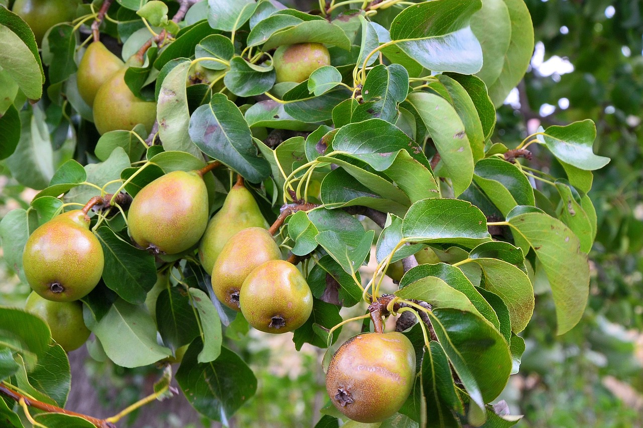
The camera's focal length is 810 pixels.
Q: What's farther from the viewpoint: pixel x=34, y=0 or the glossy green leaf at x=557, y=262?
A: pixel x=34, y=0
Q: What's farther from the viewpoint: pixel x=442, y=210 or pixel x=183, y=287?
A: pixel x=183, y=287
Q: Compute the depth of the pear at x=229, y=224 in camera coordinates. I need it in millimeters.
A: 674
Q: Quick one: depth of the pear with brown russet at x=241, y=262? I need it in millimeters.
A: 612
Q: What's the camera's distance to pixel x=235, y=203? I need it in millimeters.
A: 683
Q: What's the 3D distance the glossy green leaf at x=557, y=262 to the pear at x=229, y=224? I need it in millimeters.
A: 273
